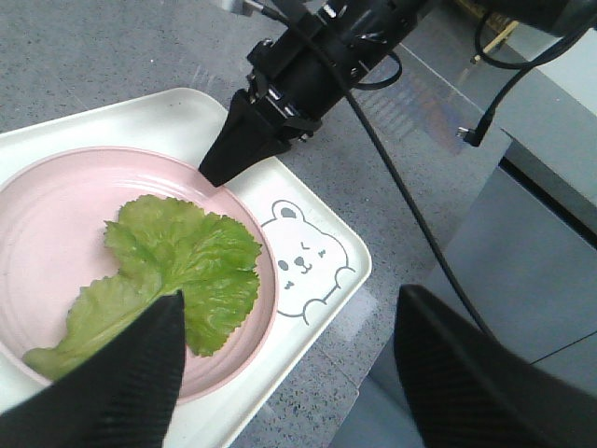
<question>What's the lateral misalignment of the tray relative to the jaws?</question>
<answer>3.8 centimetres to the right.</answer>
<question>Range to the tray?</question>
<answer>Around 41.7 centimetres.</answer>
